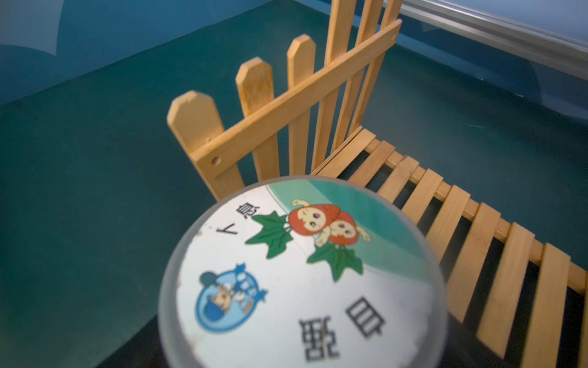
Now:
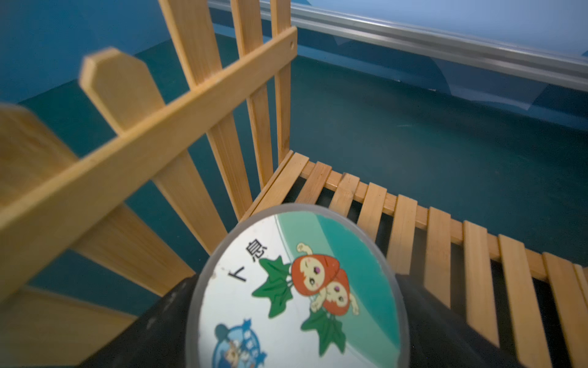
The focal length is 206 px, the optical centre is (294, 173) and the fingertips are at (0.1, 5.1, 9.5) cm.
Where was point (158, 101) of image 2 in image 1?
[311, 70]
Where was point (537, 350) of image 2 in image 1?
[547, 344]
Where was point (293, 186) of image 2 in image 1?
[357, 157]
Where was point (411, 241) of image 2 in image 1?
[454, 226]
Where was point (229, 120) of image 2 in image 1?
[335, 92]
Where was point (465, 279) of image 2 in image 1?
[497, 269]
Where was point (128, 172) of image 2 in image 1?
[288, 114]
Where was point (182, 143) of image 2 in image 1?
[310, 103]
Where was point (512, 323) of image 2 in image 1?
[531, 312]
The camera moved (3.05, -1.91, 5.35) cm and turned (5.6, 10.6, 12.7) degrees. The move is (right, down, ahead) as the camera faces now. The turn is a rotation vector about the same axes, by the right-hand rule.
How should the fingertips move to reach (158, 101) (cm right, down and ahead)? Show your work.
In image 1: (311, 70)
Lens distortion: small
Without the rotation = (311, 70) rotated by (-5.6, -10.6, -12.7) degrees = (253, 96)
Parallax in x = 253 - 158 = 95 px
Pixels from centre = 253 - 294 = -41 px
Depth = (focal length * move right - pixels from centre * move ahead) / parallax = (206 * 3.05 - (-41) * 5.35) / 95 = (628.3 - (-219.35)) / 95 = 847.65 / 95 = 8.9 cm
Right of the camera ~ -5.9 cm
Down from the camera ~ -2.9 cm
Offset = (right, down, depth) - fingertips = (-5.9, -2.9, 8.9) - (0.1, 5.1, 9.5) = (-6.0, -8.0, -0.6) cm
Between the fingers? no
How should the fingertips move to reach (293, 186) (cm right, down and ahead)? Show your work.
In image 1: (357, 157)
Lens distortion: small
Without the rotation = (357, 157) rotated by (-5.6, -10.6, -12.7) degrees = (315, 168)
Parallax in x = 315 - 293 = 22 px
Pixels from centre = 315 - 294 = 21 px
Depth = (focal length * move right - pixels from centre * move ahead) / parallax = (206 * 3.05 - 21 * 5.35) / 22 = (628.3 - 112.35) / 22 = 515.95 / 22 = 23.5 cm
Right of the camera = (x - centre x) * depth / focal length = (293 - 294) * 23.5 / 206 = -0.1 cm
Down from the camera = (y - centre y) * depth / focal length = (186 - 173) * 23.5 / 206 = 1.5 cm
Offset = (right, down, depth) - fingertips = (-0.1, 1.5, 23.5) - (0.1, 5.1, 9.5) = (-0.2, -3.6, 14.0) cm
Between the fingers? no
